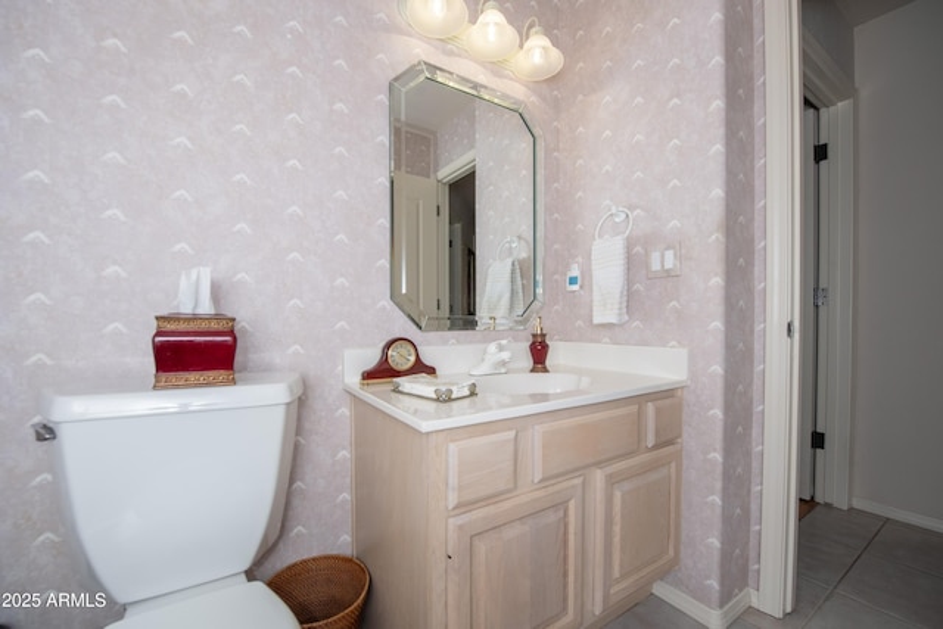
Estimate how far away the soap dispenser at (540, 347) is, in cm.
155.2
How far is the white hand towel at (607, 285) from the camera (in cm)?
148.3
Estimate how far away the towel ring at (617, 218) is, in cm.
154.7
